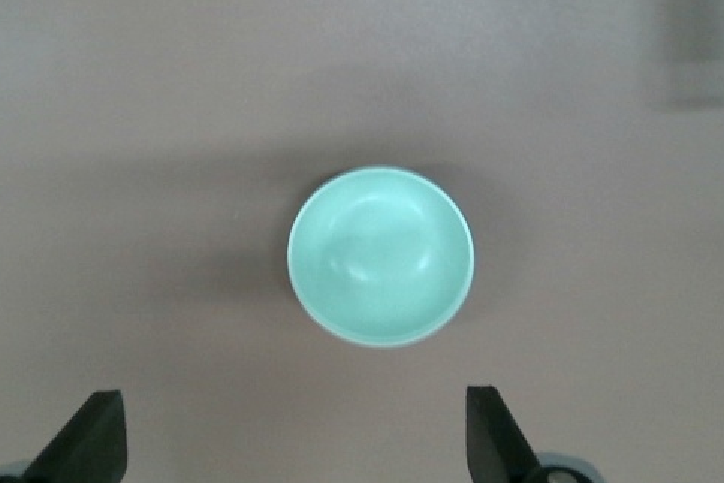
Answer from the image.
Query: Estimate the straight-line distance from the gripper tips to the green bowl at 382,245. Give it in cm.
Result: 29.9 cm.
